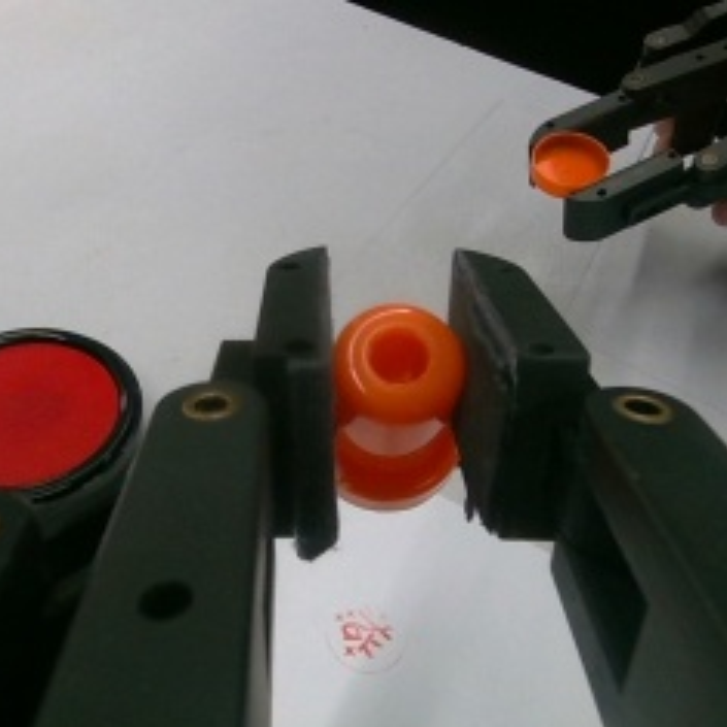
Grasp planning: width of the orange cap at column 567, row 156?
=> 2.6 centimetres
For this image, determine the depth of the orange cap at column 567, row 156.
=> 24.1 centimetres
